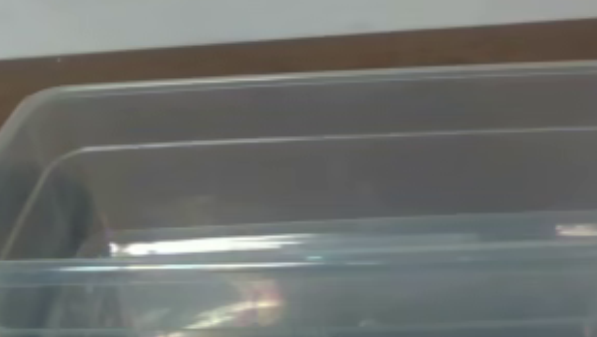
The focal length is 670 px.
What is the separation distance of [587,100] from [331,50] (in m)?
0.308

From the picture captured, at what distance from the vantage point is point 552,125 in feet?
1.109

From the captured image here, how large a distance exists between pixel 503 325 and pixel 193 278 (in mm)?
107

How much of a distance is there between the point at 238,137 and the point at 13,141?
107 mm

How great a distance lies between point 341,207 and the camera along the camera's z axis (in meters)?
0.369

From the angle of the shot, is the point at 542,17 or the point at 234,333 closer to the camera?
the point at 234,333

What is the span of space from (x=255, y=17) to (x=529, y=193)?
33.9 centimetres

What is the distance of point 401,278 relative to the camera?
22.3cm

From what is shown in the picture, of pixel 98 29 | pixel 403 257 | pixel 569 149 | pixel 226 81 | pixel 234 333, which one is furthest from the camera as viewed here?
pixel 98 29

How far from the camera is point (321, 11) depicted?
62.4 cm

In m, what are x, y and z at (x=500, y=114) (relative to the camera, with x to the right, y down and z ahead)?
(0.098, -0.027, 0.334)

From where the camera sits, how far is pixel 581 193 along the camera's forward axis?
365mm

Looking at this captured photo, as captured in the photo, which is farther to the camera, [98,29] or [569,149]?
[98,29]

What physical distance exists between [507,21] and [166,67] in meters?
0.327

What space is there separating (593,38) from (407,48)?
6.57 inches

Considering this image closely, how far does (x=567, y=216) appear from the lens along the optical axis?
374mm

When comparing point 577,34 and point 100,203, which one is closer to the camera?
point 100,203

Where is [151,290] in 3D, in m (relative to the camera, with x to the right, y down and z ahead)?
(-0.050, 0.041, 0.225)

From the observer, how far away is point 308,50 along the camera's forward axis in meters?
0.609

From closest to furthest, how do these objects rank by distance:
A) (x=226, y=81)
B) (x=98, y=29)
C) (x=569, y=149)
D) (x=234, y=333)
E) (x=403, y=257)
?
(x=403, y=257), (x=234, y=333), (x=226, y=81), (x=569, y=149), (x=98, y=29)

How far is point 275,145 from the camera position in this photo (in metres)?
0.341

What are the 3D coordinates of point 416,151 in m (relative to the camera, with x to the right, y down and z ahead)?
(0.059, -0.009, 0.347)

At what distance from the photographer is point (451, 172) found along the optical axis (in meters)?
0.356
